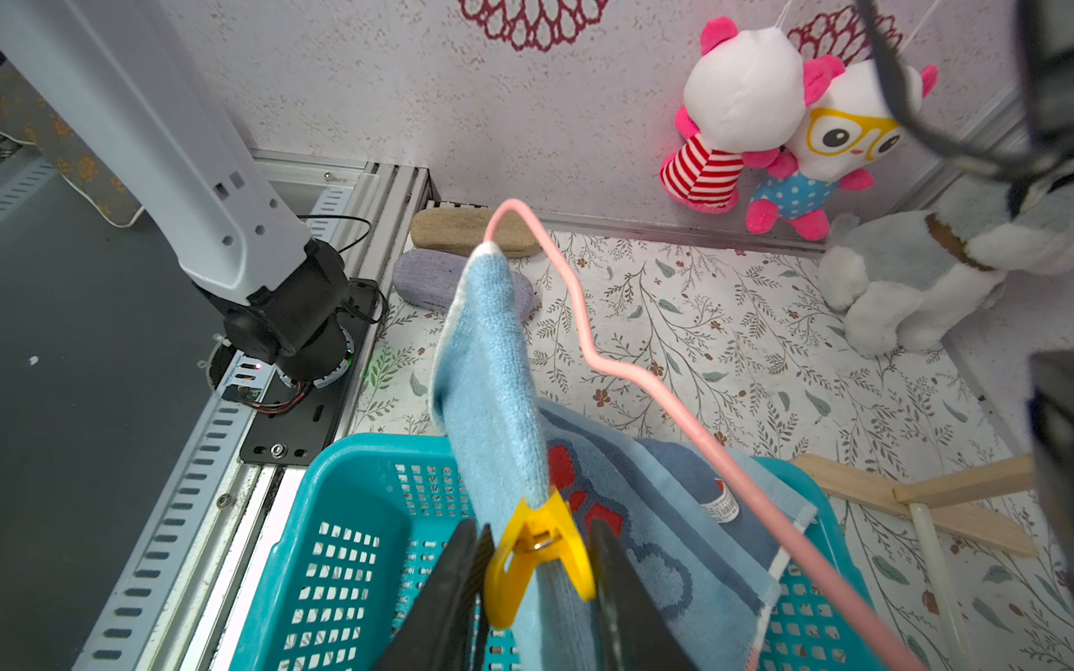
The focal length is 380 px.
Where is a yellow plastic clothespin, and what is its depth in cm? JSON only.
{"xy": [554, 543], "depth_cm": 8.8}
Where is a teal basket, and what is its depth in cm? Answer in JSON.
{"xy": [382, 501], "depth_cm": 28.5}
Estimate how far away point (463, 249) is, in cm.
45.7
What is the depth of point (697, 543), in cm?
24.0
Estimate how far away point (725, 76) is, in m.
0.388
